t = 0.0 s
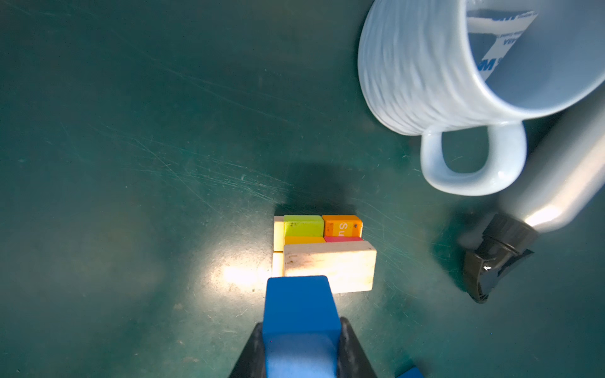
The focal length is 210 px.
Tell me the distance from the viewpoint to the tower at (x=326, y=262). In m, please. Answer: 0.14
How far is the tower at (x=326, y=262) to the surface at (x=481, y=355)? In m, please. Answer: 0.29
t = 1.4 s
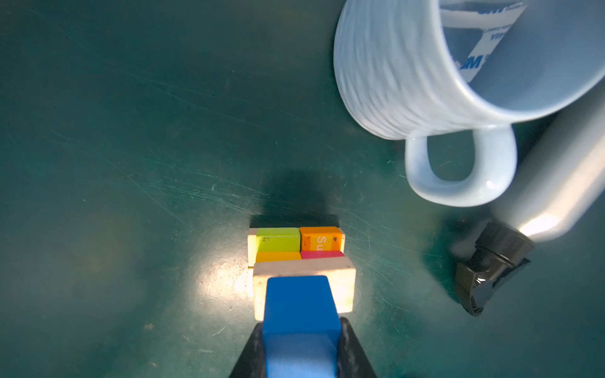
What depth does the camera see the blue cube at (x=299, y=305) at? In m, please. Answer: 0.09
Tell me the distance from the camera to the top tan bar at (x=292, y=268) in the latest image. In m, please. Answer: 0.12
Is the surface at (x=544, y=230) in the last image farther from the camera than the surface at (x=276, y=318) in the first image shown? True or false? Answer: true
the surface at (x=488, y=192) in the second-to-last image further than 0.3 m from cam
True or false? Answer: false
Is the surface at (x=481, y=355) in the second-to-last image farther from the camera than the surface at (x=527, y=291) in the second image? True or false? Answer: true
